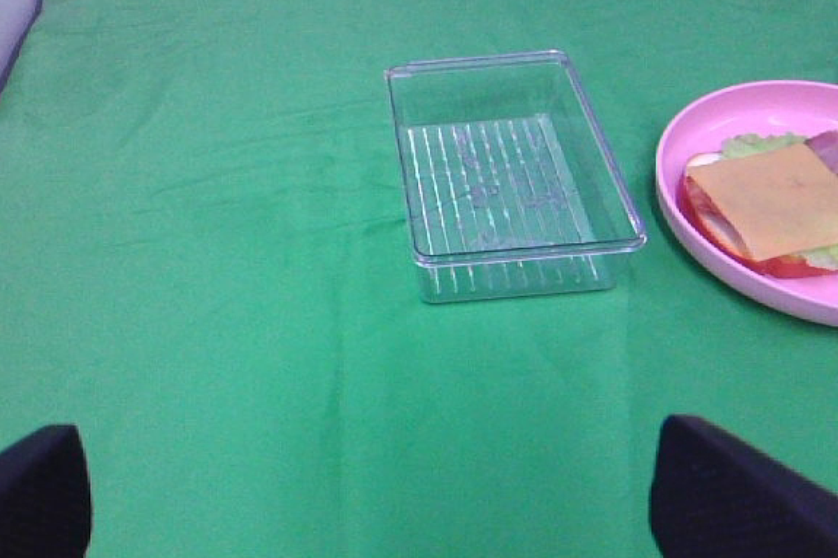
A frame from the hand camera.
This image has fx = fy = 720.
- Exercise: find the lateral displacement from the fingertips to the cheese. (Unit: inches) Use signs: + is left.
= -10.1
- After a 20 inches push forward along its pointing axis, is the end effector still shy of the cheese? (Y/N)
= N
